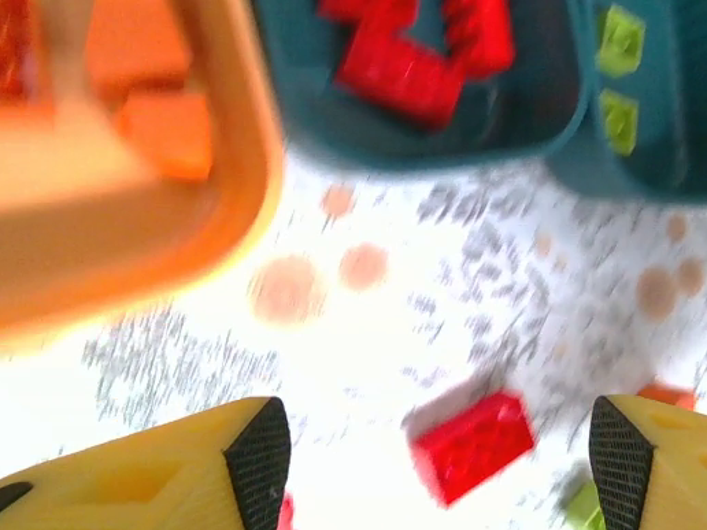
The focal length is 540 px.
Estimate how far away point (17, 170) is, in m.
0.21
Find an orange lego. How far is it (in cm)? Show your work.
Pixel: (167, 125)
Endpoints: (163, 93), (163, 174)
Apparent size = 174 - 93 = 81 px
Real size: about 3.3 cm
Depth = focal length * real size / apparent size = 540 * 3.3 / 81 = 22.0 cm
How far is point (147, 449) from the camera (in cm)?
7.2
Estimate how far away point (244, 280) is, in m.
0.25
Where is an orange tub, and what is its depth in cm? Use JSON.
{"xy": [91, 237], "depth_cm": 22.2}
